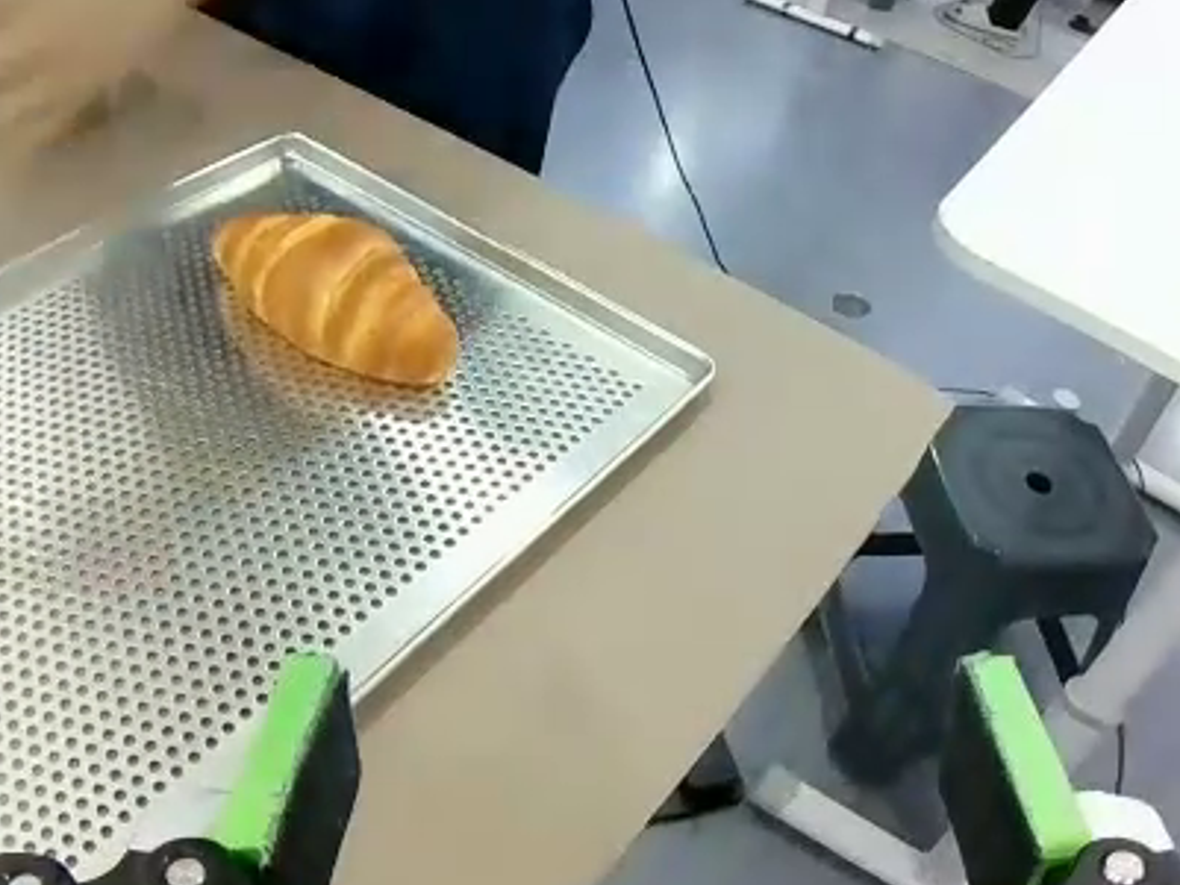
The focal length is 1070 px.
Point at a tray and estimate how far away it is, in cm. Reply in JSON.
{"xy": [19, 557], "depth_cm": 36.1}
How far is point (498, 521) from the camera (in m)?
0.420
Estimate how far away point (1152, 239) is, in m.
0.712
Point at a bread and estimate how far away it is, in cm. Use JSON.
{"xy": [328, 277], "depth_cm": 45.1}
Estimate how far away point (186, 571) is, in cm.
37.3
